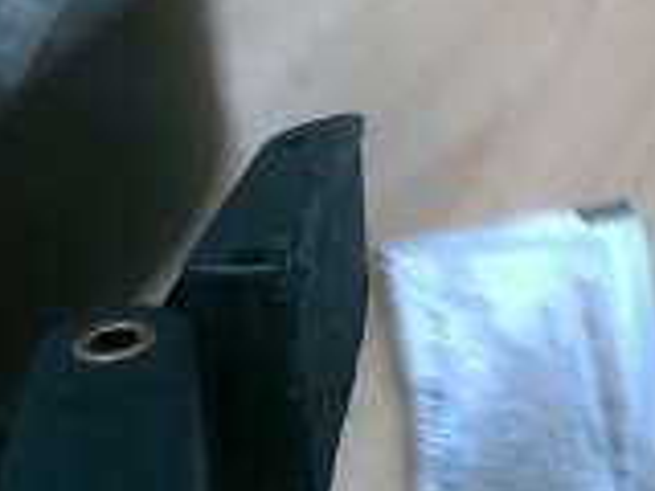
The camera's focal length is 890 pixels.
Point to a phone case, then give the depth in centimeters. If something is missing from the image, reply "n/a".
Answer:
n/a
Looking at this photo, what's the depth of the small white sachet at [534, 415]? If something is missing from the image, reply "n/a".
Answer:
Approx. 14.6 cm.
Find the depth of the point at [259, 51].
Answer:
Approx. 18.7 cm.
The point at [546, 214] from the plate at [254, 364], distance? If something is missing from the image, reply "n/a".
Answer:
n/a
